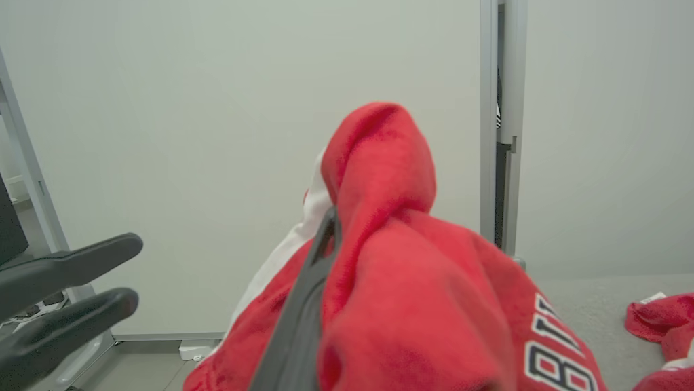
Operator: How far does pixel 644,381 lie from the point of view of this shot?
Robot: 0.228 metres
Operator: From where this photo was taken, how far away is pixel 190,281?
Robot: 0.806 metres
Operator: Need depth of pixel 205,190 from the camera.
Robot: 0.726 metres
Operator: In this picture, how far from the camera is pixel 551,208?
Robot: 0.671 metres
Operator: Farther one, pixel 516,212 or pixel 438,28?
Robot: pixel 516,212
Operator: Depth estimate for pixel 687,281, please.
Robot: 0.397 metres
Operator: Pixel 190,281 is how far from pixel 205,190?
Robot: 0.243 metres
